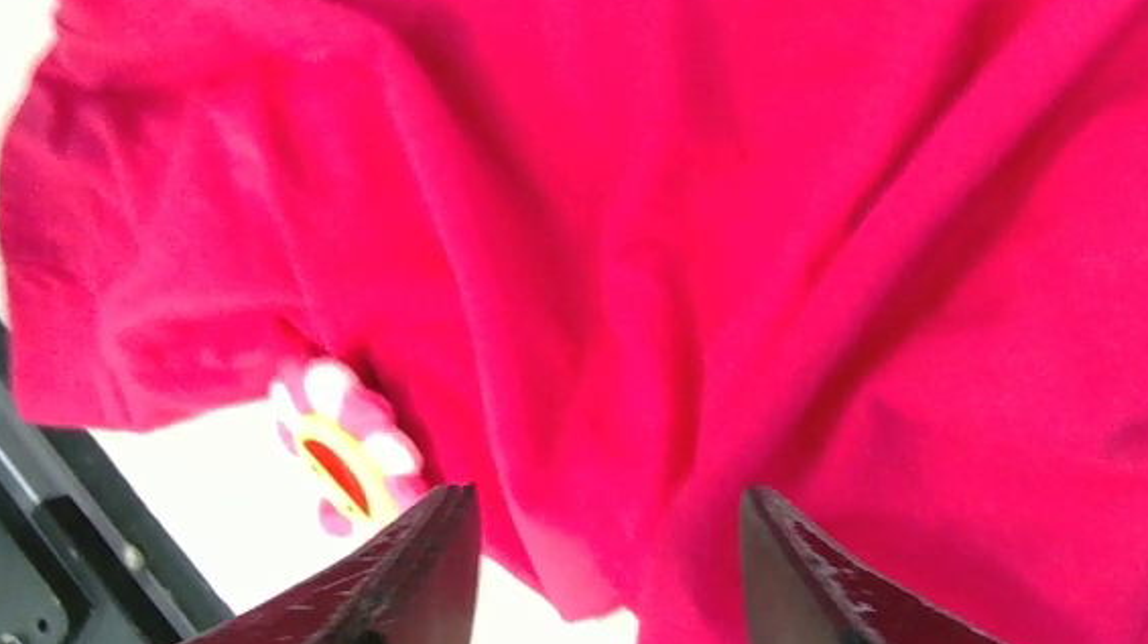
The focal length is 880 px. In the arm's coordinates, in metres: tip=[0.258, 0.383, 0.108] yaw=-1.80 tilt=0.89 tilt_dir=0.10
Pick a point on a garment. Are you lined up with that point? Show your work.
Garment: pixel (927, 208)
Spot straight below the gripper: (682, 469)
Offset right in the image ~ 0.049 m
Offset up in the image ~ 0.055 m
Image right, in the arm's axes = (cos(yaw), sin(yaw)) = (cos(-1.80), sin(-1.80)) = (-0.227, -0.974)
Image up, in the arm's axes = (-sin(yaw), cos(yaw)) = (0.974, -0.227)
Move = offset right * image right + offset up * image up = 0.049 * (-0.227, -0.974) + 0.055 * (0.974, -0.227) = (0.042, -0.060) m
New position = tip + move = (0.258, 0.383) + (0.042, -0.060) = (0.300, 0.323) m
Length of the move = sqrt(0.042**2 + (-0.060)**2) = 0.073 m
Lined up (within 0.02 m)? 0.073 >= 0.02, so no
